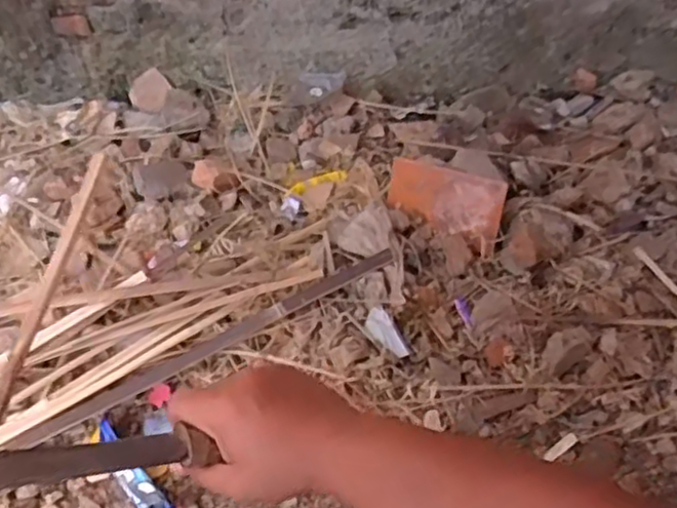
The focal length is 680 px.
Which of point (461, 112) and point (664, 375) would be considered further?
point (461, 112)

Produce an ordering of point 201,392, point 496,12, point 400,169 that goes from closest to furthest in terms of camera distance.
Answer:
1. point 201,392
2. point 400,169
3. point 496,12

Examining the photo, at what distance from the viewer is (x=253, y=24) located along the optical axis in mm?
1391

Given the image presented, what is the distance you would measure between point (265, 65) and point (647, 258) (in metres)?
0.837

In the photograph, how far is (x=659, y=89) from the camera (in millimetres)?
1431

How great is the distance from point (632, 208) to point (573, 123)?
26.4 centimetres

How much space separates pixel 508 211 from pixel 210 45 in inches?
27.43

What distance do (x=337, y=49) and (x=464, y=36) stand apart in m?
0.257

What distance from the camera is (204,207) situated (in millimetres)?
1196

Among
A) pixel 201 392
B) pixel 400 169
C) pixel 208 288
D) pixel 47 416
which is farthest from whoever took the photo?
pixel 400 169

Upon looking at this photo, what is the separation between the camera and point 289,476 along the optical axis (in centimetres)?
44.1

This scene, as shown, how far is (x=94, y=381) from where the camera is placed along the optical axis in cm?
99.3

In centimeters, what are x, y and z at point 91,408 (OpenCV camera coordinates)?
(-35.3, 22.3, 98.6)

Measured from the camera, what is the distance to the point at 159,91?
145.3 centimetres

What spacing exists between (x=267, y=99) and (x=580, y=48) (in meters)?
0.646

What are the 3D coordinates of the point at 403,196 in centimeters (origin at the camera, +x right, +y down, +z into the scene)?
(11.3, -9.8, 118.3)

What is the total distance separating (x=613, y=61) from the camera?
142.5 centimetres

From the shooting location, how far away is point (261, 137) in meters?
1.361

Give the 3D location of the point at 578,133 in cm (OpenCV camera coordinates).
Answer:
(49.1, -24.5, 139.6)

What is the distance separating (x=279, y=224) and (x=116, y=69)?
1.763 ft

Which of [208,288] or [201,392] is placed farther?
[208,288]

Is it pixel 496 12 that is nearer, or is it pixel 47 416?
pixel 47 416

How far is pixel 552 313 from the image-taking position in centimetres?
104.9
